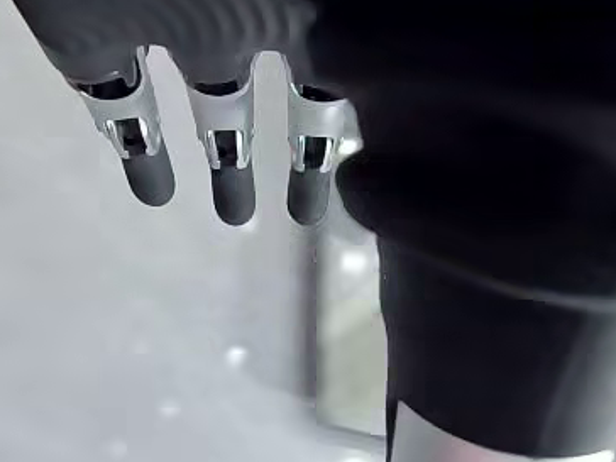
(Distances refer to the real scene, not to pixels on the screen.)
The spot at pixel (310, 114) and the spot at pixel (405, 283) are 89 mm apart.
In terms of distance to the camera, between the spot at pixel (310, 114) and the spot at pixel (329, 315) the larger belongs to the spot at pixel (329, 315).
The spot at pixel (461, 307) sits 59 mm from the camera.
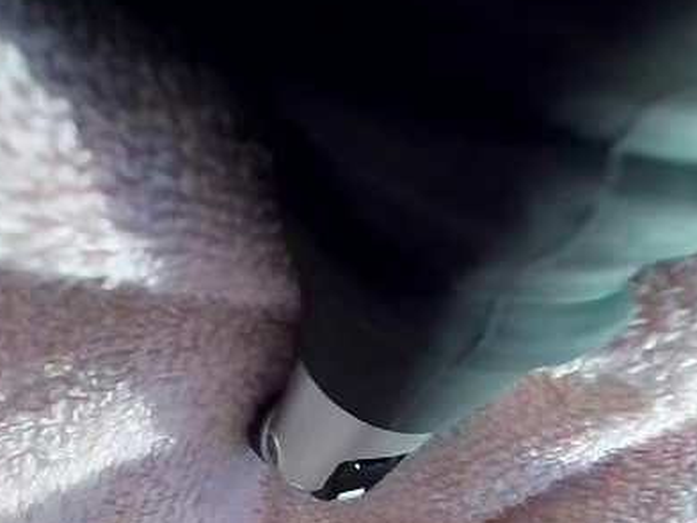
The spot at pixel (198, 198) and the spot at pixel (77, 54) are 24 mm apart.
In terms of distance to the camera, between the spot at pixel (598, 56) and the spot at pixel (276, 225) the larger belongs to the spot at pixel (276, 225).
The spot at pixel (171, 399) sits 82 mm from the camera.
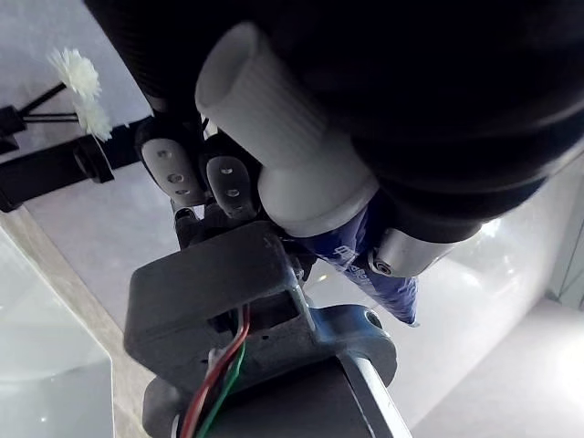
The spot at pixel (300, 358) and the spot at pixel (192, 380) are 38 mm apart.
In terms of distance to the camera, between the spot at pixel (363, 338) and the spot at pixel (419, 229) the larger belongs to the spot at pixel (363, 338).
The spot at pixel (143, 343) sits 81 mm from the camera.
